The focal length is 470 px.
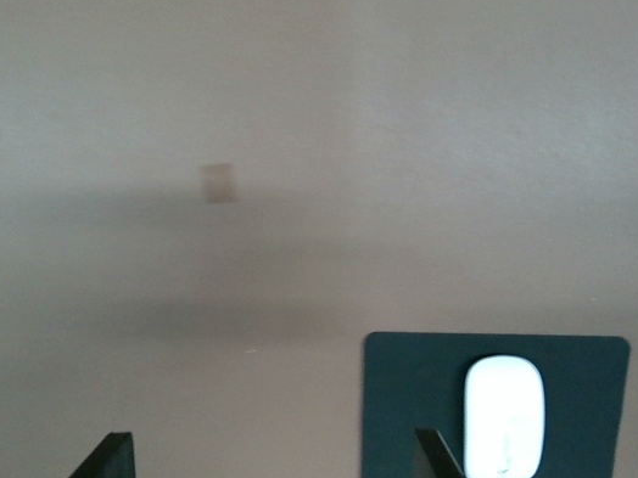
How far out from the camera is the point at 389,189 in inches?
13.94

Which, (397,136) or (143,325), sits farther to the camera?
(143,325)

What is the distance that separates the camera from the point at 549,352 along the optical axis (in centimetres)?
36.8

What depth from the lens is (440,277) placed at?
0.36 meters

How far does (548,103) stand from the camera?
0.34m

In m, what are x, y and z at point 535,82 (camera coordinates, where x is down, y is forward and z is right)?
(-0.110, 0.338, 0.151)

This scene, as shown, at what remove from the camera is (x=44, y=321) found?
0.38 metres

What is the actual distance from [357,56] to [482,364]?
0.25 metres

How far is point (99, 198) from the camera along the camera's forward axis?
0.36 metres

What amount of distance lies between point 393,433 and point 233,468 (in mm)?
142

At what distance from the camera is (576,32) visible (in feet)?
1.09

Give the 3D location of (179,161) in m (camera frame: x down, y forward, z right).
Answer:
(-0.059, 0.358, -0.106)

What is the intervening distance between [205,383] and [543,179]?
1.010 feet

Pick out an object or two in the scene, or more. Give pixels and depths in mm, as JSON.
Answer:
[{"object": "white mouse", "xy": [505, 419], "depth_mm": 359}, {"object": "square black mat", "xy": [413, 388], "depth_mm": 377}]

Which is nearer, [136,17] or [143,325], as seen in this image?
[136,17]

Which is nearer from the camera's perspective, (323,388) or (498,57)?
(498,57)

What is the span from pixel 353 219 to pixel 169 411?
0.23 metres

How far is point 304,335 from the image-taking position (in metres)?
0.37
